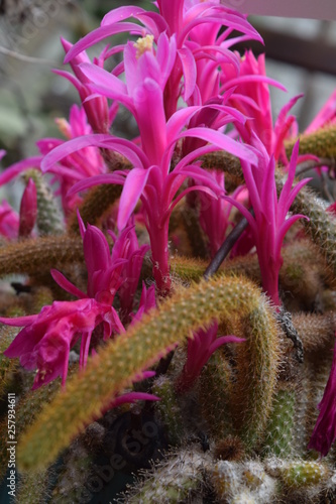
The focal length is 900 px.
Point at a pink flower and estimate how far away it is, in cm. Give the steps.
Location: (152, 144)
Opposite edges: (138, 41), (169, 289)
Size in pixels = sqrt((169 - 138)**2 + (289 - 41)**2) = 250 px
Physical size ~ 8.2 cm
Depth = focal length * physical size / size in pixels = 900 * 8.2 / 250 = 29.5 cm
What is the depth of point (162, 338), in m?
0.257
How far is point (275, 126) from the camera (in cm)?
38.4
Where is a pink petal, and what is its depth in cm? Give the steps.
Location: (222, 143)
Opposite edges: (184, 131), (257, 158)
Size in pixels = sqrt((257 - 184)**2 + (158 - 131)**2) = 78 px
Physical size ~ 2.5 cm
Depth = focal length * physical size / size in pixels = 900 * 2.5 / 78 = 28.8 cm
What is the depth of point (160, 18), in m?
0.314
